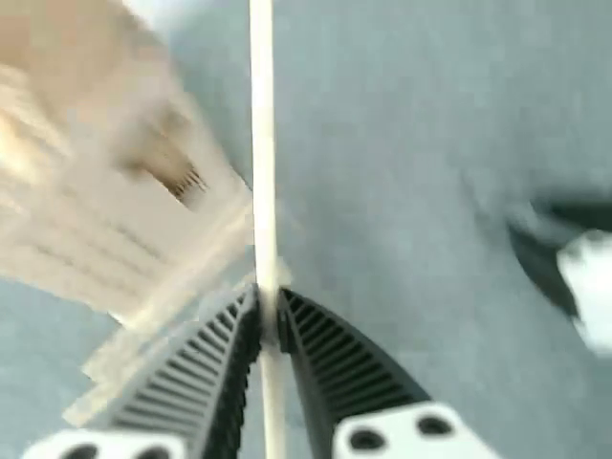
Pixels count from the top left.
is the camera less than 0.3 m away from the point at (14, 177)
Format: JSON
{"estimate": true}
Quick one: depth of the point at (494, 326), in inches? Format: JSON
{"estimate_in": 10}
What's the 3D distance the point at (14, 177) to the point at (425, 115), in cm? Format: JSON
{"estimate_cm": 25}
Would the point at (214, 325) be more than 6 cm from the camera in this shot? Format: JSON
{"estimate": true}
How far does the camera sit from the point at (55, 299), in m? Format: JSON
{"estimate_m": 0.33}
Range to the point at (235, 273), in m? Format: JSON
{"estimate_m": 0.31}
